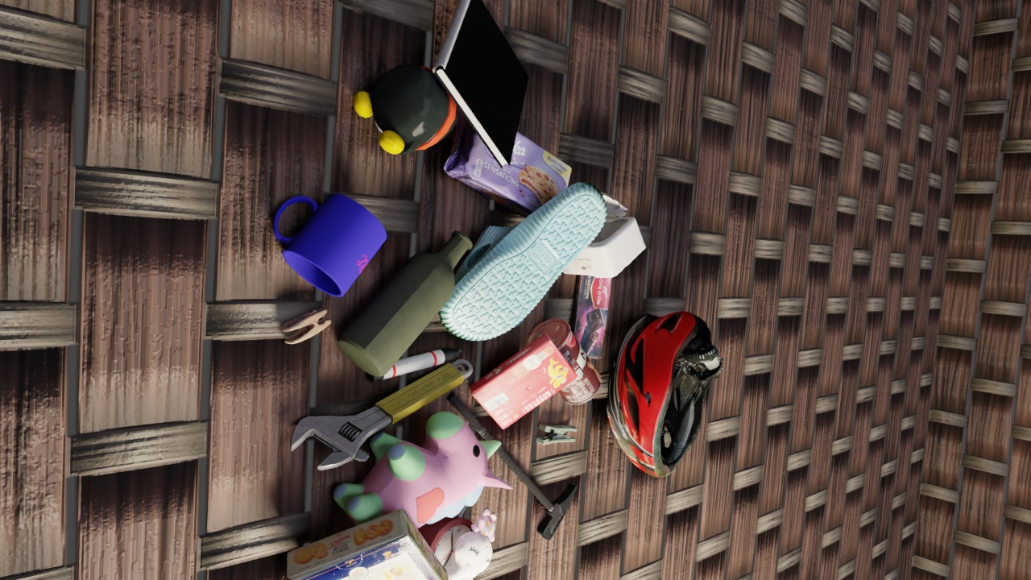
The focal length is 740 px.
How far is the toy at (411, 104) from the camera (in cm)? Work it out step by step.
Edges: (382, 74), (433, 146)
Actual size ≈ 10.3 cm
Apparent size = √((433 − 382)² + (146 − 74)²) = 88 px
Depth = focal length × actual size / apparent size = 740 × 10.3 / 88 = 86.6 cm
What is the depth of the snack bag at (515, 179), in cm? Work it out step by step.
Edges: (456, 129), (568, 185)
Actual size ≈ 16.9 cm
Apparent size = √((568 − 456)² + (185 − 129)²) = 125 px
Depth = focal length × actual size / apparent size = 740 × 16.9 / 125 = 100.0 cm
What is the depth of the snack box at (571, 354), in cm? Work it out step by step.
Edges: (539, 322), (590, 400)
Actual size ≈ 13.8 cm
Apparent size = √((590 − 539)² + (400 − 322)²) = 93 px
Depth = focal length × actual size / apparent size = 740 × 13.8 / 93 = 109.8 cm
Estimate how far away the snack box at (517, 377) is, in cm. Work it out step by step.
Edges: (482, 409), (561, 353)
Actual size ≈ 13.5 cm
Apparent size = √((561 − 482)² + (409 − 353)²) = 97 px
Depth = focal length × actual size / apparent size = 740 × 13.5 / 97 = 103.0 cm
